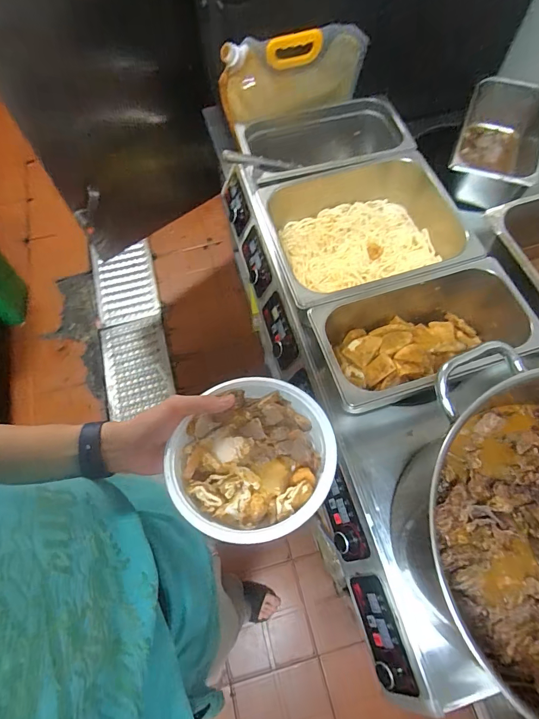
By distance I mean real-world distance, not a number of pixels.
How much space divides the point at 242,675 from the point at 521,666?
3.522 ft

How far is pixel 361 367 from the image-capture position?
2.071ft

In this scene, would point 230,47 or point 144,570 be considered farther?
point 230,47

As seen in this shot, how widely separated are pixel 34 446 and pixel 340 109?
2.688ft

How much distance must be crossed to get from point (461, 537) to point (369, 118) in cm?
82.0

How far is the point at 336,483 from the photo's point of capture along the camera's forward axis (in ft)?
2.05

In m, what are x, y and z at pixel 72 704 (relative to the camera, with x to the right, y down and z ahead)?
(-0.111, 0.196, 0.204)

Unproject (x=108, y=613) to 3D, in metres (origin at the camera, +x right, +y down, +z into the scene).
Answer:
(-0.125, 0.199, 0.285)

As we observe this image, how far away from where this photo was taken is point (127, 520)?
379mm

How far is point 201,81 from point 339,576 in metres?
1.75

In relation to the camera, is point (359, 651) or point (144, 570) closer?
point (144, 570)

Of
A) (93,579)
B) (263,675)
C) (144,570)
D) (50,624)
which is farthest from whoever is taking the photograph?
(263,675)

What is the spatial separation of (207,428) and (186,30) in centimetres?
139.8

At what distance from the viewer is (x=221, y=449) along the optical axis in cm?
39.0

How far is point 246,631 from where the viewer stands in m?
1.19

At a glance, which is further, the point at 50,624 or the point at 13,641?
the point at 50,624

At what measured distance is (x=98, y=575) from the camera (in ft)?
0.98

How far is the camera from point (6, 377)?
169.3 cm

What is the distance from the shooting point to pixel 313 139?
0.85m

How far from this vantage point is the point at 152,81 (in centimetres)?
143.7

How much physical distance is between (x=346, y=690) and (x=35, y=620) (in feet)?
4.32

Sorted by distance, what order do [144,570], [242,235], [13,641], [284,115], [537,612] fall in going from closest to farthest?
[13,641] < [144,570] < [537,612] < [284,115] < [242,235]

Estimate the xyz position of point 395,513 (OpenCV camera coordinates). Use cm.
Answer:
(19.6, 24.1, 57.1)
